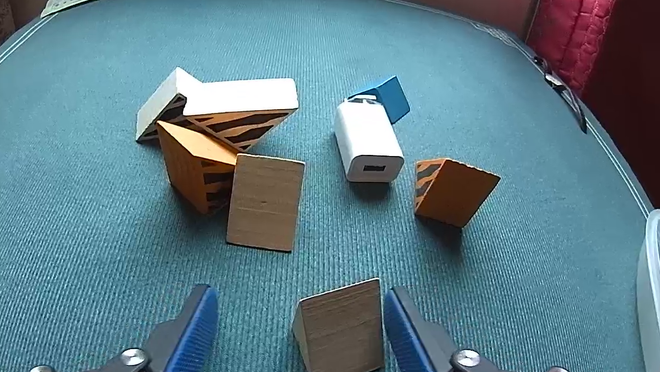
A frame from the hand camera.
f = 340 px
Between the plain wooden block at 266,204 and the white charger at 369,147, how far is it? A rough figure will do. 61 millimeters
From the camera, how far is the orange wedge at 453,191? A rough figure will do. 149 millimeters
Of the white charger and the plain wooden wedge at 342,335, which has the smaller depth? The plain wooden wedge
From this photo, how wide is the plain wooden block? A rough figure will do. 30 millimeters
